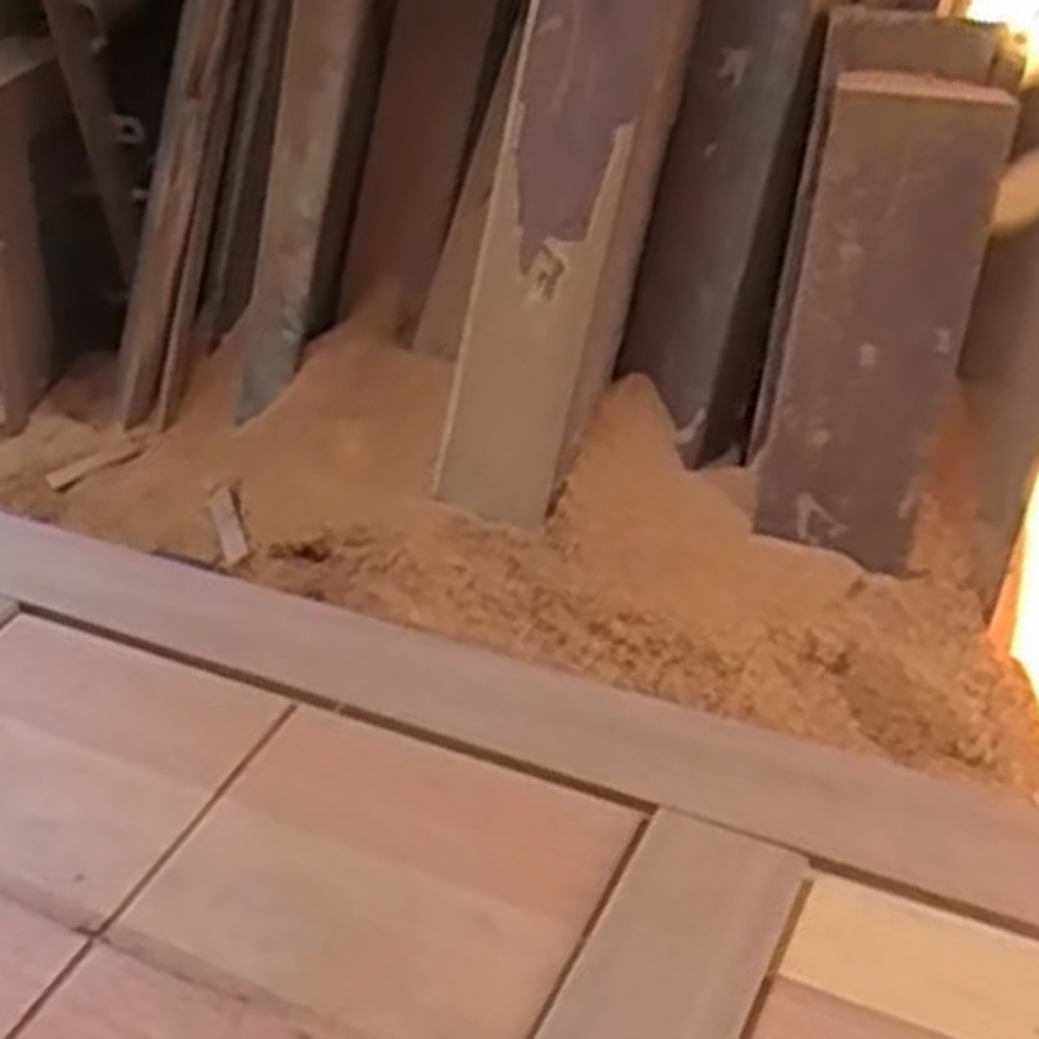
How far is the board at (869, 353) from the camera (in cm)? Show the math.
Edges: (929, 75), (812, 546)
Actual size ~ 38.2 cm
Size in pixels = sqrt((929 - 812)**2 + (546 - 75)**2) = 485 px
Focal length ~ 1390 px
Distance from the camera = focal length * actual size / size in pixels = 1390 * 38.2 / 485 = 109.5 cm
